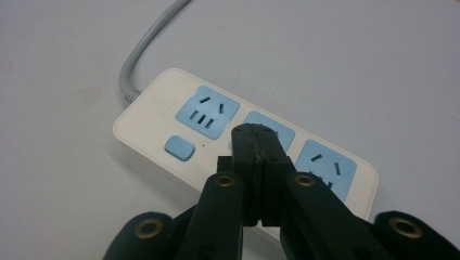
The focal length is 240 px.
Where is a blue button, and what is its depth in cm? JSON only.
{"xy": [178, 146], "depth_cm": 14.9}
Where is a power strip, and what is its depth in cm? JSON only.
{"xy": [178, 121], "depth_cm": 16.0}
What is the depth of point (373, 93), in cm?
21.2
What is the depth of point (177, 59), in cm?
22.8
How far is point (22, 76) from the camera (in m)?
0.215
